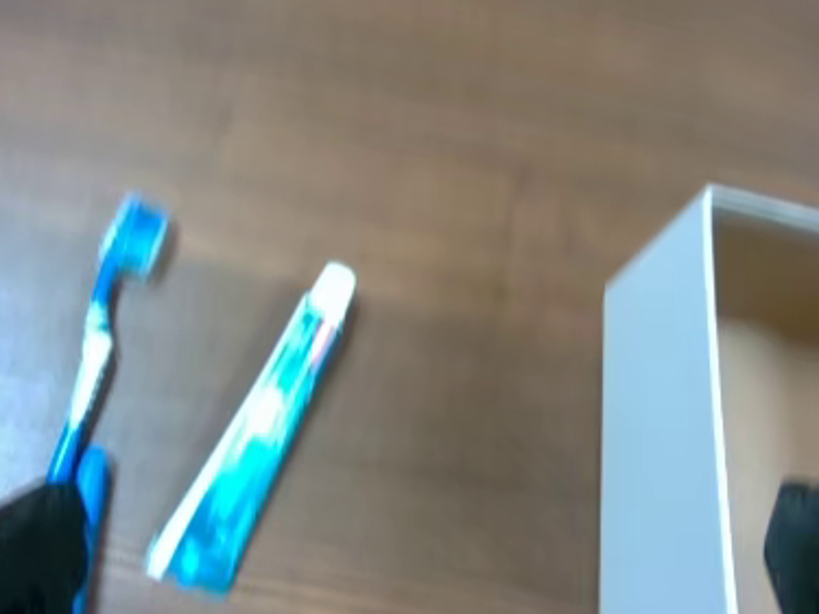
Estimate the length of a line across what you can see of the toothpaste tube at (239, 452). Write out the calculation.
True size ≈ 13.0 cm
Opposite edges: (184, 583), (308, 292)
Size in the image = √((308 - 184)² + (583 - 292)²) = 316 px
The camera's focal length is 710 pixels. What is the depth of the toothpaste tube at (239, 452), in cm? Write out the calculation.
Distance from the camera = focal length · true size / size in the image = 710 · 13.0 / 316 = 29.2 cm
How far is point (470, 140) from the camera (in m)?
0.410
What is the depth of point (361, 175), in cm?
38.4
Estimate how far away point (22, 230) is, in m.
0.332
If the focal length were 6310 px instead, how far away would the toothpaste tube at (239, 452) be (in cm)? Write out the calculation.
Distance from the camera = focal length · true size / size in the image = 6310 · 13.0 / 316 = 259.6 cm
